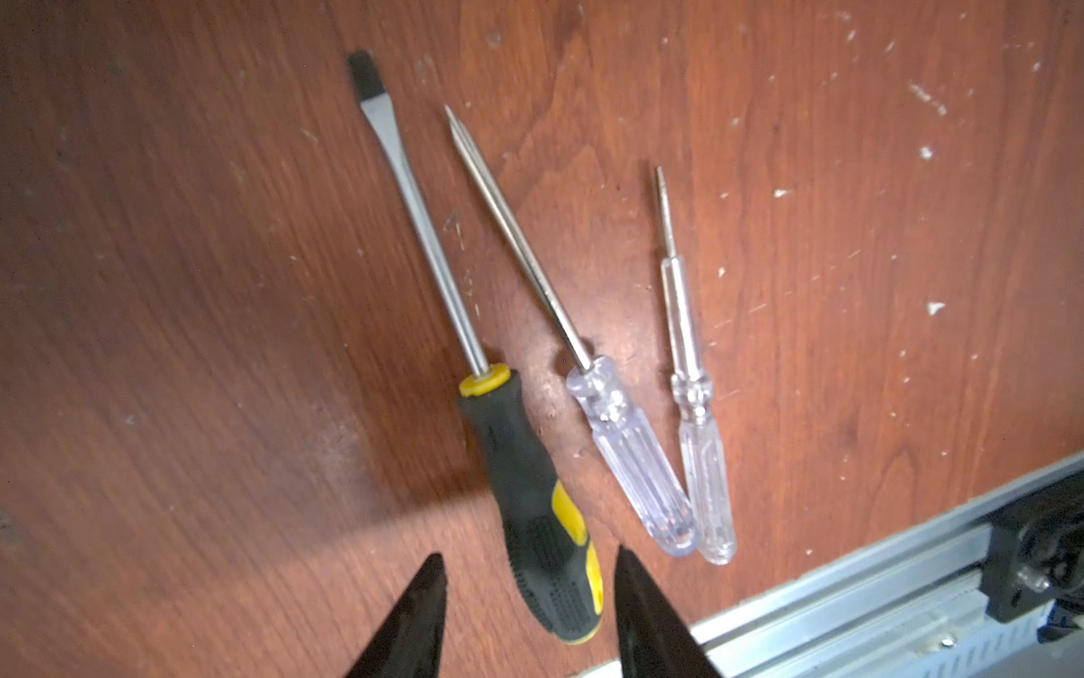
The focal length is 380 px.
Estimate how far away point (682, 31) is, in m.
0.10
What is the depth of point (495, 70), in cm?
9.2
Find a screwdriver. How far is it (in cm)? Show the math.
Position in the image: (623, 434)
Endpoints: (455, 116), (686, 554)
Apparent span = sqrt((686 - 455)^2 + (554 - 116)^2) = 495 px
Physical span: about 14.4 cm
Distance = focal length * physical span / apparent span = 380 * 14.4 / 495 = 11.1 cm
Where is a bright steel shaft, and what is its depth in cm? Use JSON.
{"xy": [464, 144], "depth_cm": 9.3}
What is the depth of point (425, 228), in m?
0.10
